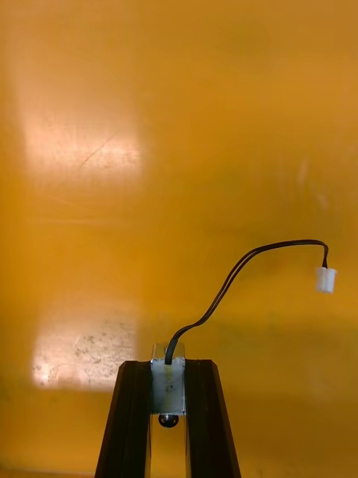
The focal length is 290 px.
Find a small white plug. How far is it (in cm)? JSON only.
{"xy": [325, 279], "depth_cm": 12.0}
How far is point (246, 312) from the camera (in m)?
0.125
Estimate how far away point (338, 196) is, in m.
0.112
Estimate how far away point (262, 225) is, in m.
0.116
